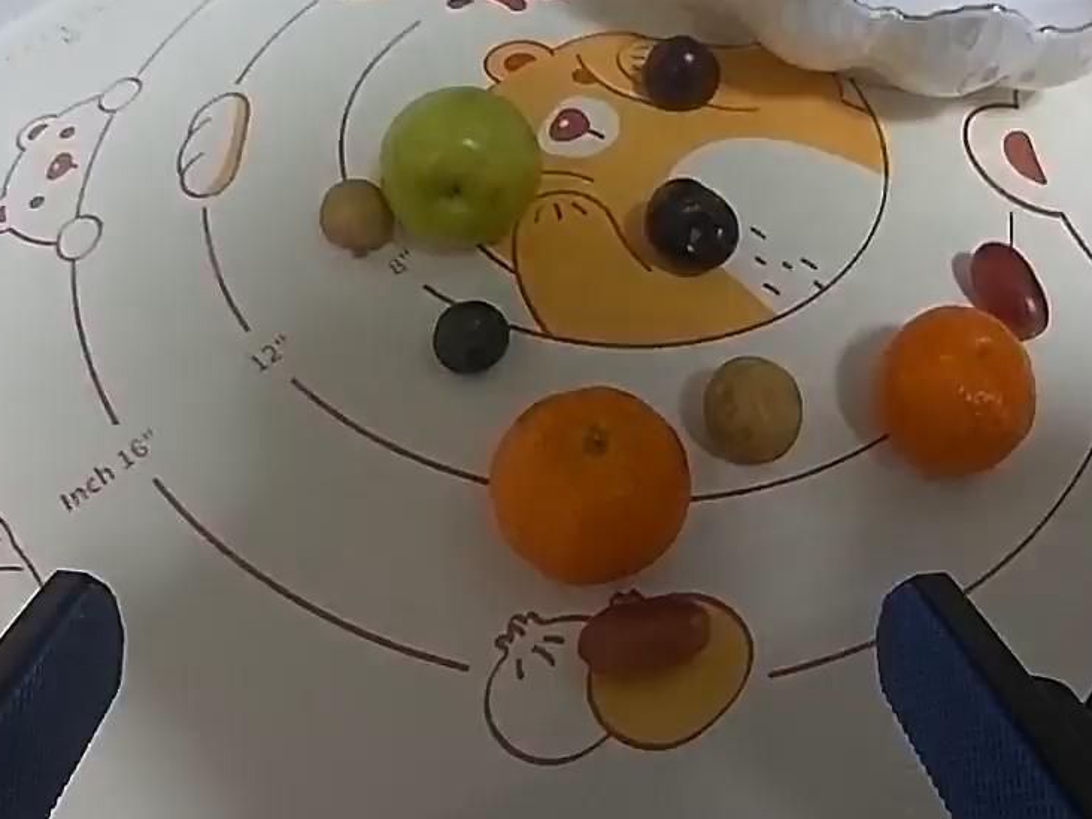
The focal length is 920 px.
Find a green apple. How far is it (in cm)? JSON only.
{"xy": [463, 167], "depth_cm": 26.1}
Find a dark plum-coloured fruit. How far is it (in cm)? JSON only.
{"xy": [691, 224], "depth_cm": 26.6}
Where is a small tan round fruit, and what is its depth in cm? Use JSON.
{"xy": [754, 410], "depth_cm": 22.6}
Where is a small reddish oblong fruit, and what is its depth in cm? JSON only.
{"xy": [646, 637], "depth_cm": 20.2}
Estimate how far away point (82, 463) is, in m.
0.25
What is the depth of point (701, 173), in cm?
30.5
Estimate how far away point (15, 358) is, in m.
0.27
